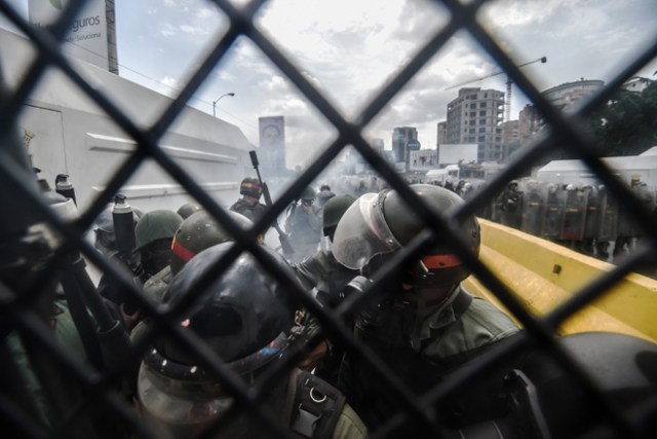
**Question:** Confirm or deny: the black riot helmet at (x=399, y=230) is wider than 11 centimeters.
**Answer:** Yes

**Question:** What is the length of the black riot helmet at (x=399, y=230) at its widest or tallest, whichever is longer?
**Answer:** 40 centimeters

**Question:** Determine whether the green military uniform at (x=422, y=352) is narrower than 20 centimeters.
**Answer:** No

